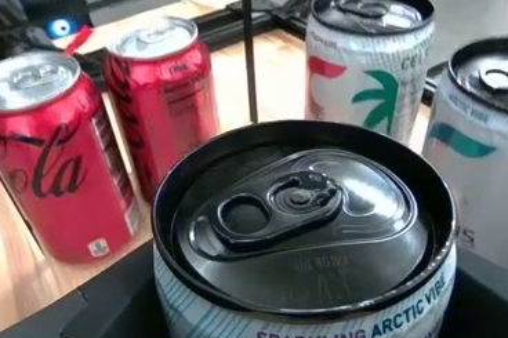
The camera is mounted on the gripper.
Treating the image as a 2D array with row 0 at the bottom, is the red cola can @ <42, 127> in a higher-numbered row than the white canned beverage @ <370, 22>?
no
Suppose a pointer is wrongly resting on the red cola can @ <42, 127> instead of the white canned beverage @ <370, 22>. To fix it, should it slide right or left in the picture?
right
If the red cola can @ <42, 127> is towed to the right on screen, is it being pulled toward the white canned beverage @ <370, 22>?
yes
